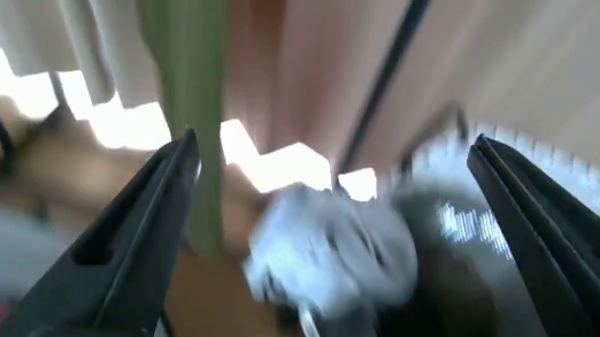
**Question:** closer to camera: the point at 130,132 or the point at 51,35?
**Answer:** point at 51,35

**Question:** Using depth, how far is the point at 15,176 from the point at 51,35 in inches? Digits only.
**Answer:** 13.1

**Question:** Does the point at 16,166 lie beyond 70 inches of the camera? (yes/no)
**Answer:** no

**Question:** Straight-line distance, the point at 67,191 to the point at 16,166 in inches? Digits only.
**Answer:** 5.4

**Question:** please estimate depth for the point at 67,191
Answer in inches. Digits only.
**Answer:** 33.8

